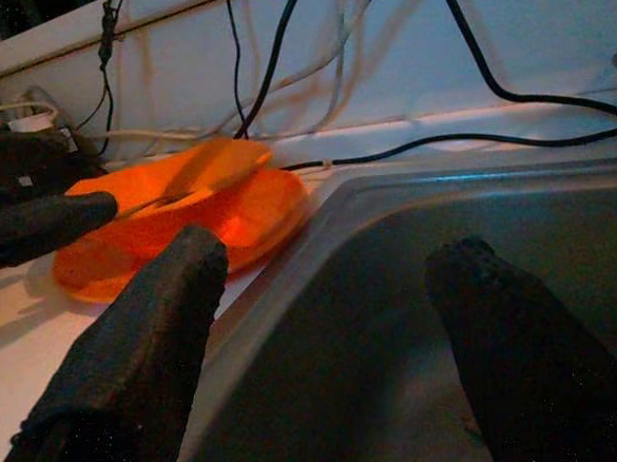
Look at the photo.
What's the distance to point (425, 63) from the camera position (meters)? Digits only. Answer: 0.387
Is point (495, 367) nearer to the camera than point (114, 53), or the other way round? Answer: point (495, 367)
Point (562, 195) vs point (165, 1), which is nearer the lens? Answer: point (562, 195)
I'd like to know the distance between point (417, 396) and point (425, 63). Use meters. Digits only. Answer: 0.296
